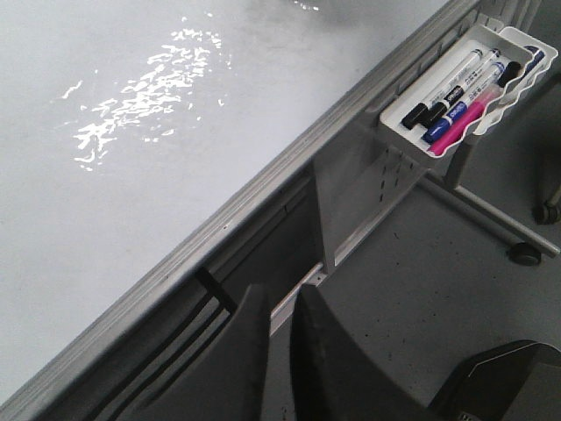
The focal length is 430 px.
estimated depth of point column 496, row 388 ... 0.82 m.
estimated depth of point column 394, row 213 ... 1.19 m.
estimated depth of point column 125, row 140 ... 0.26 m.
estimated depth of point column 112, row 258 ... 0.27 m.
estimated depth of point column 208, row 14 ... 0.28 m.
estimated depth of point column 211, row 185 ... 0.29 m.
